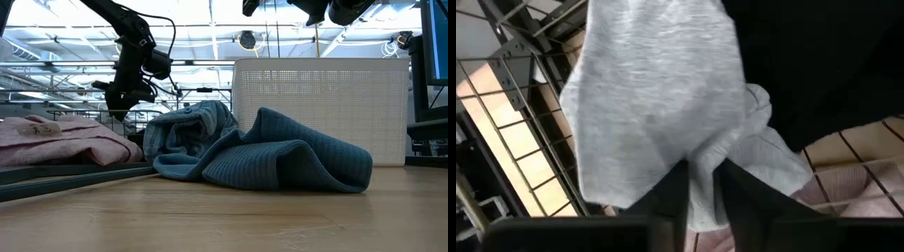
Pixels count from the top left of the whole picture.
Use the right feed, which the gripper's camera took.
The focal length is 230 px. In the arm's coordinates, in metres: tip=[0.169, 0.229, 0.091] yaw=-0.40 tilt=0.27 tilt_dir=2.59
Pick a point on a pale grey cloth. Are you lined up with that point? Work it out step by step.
Pale grey cloth: at (659, 105)
Where the gripper would land: (702, 167)
Gap right in the image: about -0.019 m
Gap up in the image: about 0.031 m
Image right, in the arm's axes = (cos(yaw), sin(yaw)) = (cos(-0.40), sin(-0.40)) = (0.921, -0.389)
Image up, in the arm's axes = (-sin(yaw), cos(yaw)) = (0.389, 0.921)
Move = gap right * image right + gap up * image up = -0.019 * (0.921, -0.389) + 0.031 * (0.389, 0.921) = (-0.005, 0.036) m
New position = tip + move = (0.169, 0.229) + (-0.005, 0.036) = (0.164, 0.265) m
Distance to move = sqrt((-0.005)^2 + 0.036^2) = 0.036 m
Lined up (within 0.02 m)? 0.036 >= 0.02, so no
